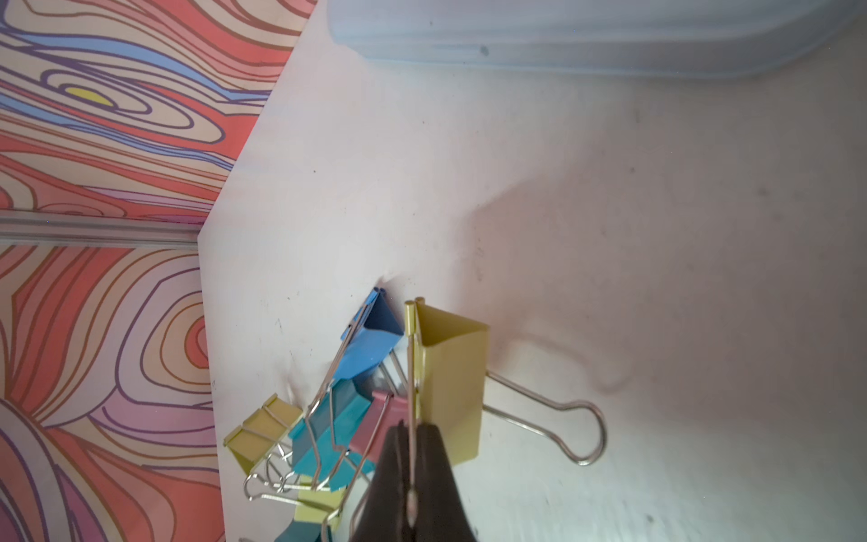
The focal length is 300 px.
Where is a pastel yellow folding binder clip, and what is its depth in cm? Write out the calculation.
Location: (263, 430)
Edges: (248, 418), (275, 444)
Apparent size = √((275 − 248)² + (444 − 418)²) = 37 px
Real size ≈ 3.2 cm
Depth = focal length × real size / apparent size = 300 × 3.2 / 37 = 25.9 cm
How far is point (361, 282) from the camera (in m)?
0.20
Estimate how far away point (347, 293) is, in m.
0.21
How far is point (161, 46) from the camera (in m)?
0.27
